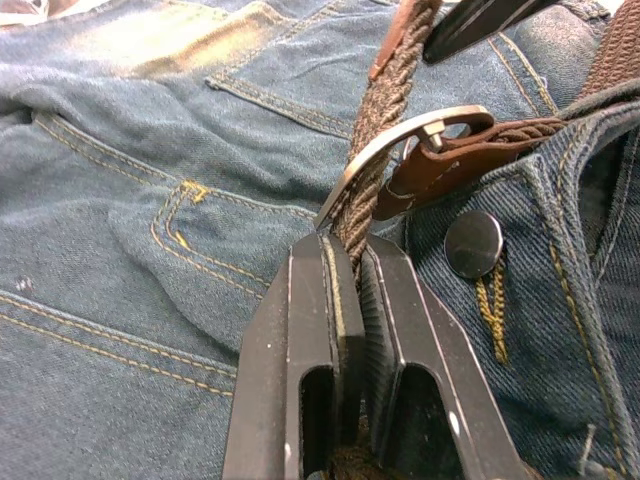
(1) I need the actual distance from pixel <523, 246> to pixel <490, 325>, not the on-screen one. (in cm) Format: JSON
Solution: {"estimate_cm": 1.9}
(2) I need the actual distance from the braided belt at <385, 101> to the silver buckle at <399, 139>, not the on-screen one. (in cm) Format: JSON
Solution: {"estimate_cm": 1.1}
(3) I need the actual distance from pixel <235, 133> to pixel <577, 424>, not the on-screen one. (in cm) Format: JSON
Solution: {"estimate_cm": 19.3}
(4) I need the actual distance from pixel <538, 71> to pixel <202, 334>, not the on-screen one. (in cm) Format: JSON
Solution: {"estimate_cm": 20.2}
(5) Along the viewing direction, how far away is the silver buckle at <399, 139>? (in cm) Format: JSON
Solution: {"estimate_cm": 8.7}
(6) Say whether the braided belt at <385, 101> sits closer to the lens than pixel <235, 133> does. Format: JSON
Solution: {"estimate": true}
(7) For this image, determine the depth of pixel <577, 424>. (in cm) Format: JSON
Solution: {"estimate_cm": 7.4}
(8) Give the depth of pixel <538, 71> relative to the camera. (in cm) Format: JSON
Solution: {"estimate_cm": 19.6}
